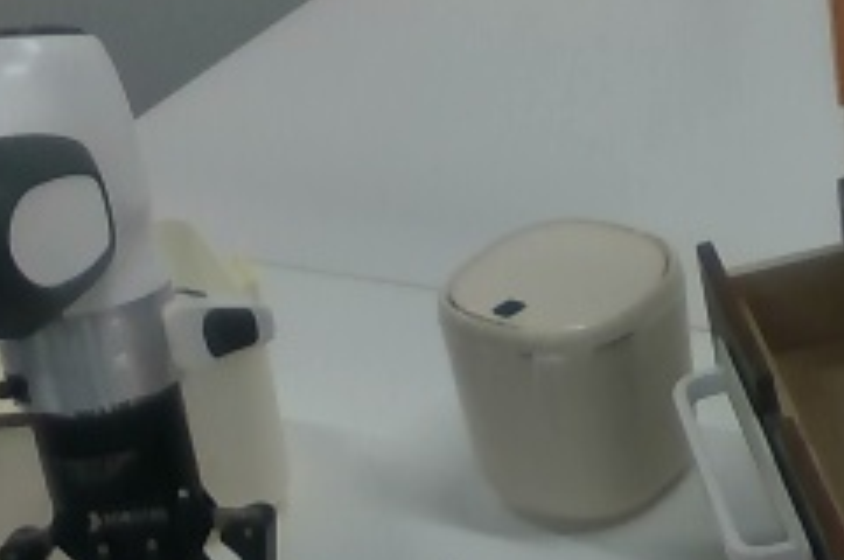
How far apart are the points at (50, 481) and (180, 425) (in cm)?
6.9
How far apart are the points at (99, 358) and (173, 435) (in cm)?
6.1
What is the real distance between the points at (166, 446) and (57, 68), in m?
0.192
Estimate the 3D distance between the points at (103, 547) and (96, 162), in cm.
20.1
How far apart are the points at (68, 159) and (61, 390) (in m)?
0.122
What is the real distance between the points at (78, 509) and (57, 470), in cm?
2.1
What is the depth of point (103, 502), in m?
1.041
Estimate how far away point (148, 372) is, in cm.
102.9
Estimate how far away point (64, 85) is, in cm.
97.5
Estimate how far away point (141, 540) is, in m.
1.067
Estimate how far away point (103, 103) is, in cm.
99.4
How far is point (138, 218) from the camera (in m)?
1.021
